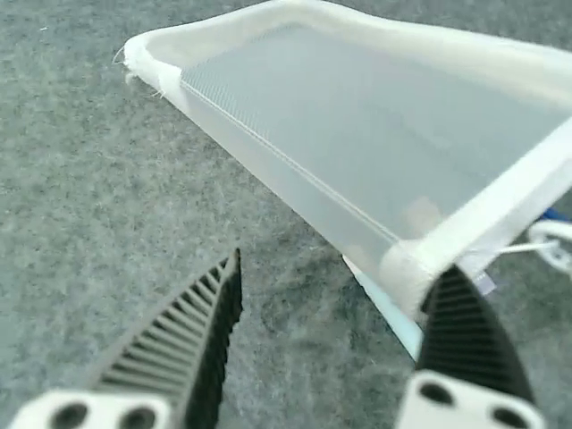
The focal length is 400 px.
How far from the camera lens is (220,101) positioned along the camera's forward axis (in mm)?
211

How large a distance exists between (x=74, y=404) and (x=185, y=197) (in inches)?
6.75

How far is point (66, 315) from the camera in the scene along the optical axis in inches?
8.24

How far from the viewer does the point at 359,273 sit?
222 millimetres

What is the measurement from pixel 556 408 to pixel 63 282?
10.40 inches

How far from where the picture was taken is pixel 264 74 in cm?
23.0

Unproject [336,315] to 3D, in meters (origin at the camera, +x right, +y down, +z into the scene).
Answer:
(0.027, 0.053, 0.215)

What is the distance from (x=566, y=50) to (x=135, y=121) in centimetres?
31.3

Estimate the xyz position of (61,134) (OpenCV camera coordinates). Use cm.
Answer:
(-13.6, -5.0, 24.7)

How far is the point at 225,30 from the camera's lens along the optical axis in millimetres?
250

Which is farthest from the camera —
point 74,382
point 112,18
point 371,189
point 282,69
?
point 112,18

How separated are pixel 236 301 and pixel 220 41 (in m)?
0.185

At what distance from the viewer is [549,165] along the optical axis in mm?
121

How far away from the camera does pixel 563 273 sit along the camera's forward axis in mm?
232

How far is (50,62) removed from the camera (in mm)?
267

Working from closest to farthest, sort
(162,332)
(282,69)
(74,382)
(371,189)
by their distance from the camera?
(162,332) → (371,189) → (74,382) → (282,69)

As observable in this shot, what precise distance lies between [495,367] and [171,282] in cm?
17.3

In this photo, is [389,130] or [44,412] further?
[389,130]

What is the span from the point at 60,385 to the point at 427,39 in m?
0.261

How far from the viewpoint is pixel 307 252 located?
22.7 centimetres

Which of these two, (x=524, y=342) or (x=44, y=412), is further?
(x=524, y=342)

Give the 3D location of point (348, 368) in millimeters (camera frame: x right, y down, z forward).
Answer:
(32, 77, 206)

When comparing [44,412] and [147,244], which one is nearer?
[44,412]
